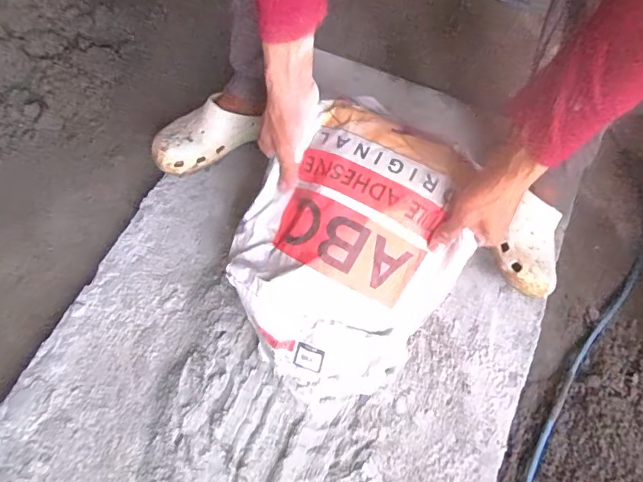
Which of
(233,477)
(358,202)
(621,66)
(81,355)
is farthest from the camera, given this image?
(81,355)

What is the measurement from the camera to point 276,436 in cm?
58.1

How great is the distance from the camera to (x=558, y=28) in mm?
554

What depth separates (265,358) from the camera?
22.83 inches

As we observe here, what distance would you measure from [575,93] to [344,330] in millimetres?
337

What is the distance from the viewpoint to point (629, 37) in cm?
33.6

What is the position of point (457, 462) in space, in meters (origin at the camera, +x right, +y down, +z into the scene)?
(0.180, 0.295, 0.607)

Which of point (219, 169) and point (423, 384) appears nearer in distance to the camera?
point (423, 384)

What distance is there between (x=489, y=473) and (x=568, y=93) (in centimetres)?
48.3

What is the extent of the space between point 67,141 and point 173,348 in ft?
1.403

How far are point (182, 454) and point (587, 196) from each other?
749 mm

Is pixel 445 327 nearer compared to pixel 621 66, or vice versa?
pixel 621 66

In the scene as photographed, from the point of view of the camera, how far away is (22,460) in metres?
0.567

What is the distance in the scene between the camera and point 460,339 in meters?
0.672

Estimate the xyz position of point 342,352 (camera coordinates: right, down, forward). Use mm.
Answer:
(24, 134, 543)

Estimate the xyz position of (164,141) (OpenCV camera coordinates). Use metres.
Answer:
(-0.253, -0.159, 0.706)

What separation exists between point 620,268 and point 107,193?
2.841 ft

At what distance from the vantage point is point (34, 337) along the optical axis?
68.0cm

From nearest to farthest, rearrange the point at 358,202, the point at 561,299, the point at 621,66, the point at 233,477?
the point at 621,66 → the point at 358,202 → the point at 233,477 → the point at 561,299

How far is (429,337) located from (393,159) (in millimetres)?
268

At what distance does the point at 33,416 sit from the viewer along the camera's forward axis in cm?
59.0

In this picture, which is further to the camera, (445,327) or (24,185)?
(24,185)

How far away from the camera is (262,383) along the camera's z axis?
59.1 centimetres
